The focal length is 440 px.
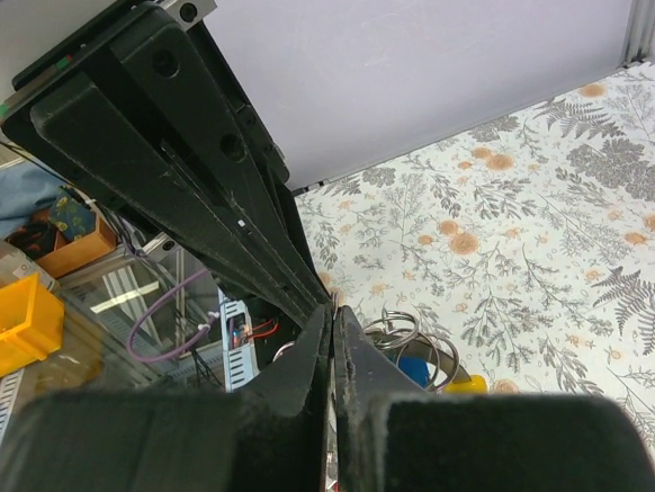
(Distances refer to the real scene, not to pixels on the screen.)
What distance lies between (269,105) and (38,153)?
643mm

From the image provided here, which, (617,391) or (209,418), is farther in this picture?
(617,391)

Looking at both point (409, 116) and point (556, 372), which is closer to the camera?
point (556, 372)

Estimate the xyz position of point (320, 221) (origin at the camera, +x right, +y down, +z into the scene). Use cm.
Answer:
(-1.2, -4.1, 73.8)

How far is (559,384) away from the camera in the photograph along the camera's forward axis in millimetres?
448

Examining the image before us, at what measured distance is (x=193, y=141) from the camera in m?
0.145

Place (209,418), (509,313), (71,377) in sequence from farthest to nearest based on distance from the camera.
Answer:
1. (71,377)
2. (509,313)
3. (209,418)

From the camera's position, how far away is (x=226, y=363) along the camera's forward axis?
1.936ft

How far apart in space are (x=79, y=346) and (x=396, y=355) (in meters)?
0.511

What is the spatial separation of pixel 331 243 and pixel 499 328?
0.926 feet

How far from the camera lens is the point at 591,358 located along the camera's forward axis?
45.8 centimetres

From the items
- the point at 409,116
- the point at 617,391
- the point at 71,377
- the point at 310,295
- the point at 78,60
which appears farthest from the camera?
the point at 409,116

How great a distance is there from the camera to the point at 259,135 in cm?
18.9

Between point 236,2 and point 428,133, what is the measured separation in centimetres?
40.9

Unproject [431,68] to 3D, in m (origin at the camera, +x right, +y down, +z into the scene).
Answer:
(0.181, -0.308, 0.766)

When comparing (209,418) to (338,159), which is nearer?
(209,418)

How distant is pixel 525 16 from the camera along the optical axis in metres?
0.741

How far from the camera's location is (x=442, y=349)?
512 mm

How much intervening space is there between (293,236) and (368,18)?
0.607m

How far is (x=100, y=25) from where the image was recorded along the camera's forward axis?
13.6 cm

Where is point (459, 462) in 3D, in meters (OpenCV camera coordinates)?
(0.009, 0.015, 0.030)

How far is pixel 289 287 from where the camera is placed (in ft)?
0.544

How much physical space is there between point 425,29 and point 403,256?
0.382 meters
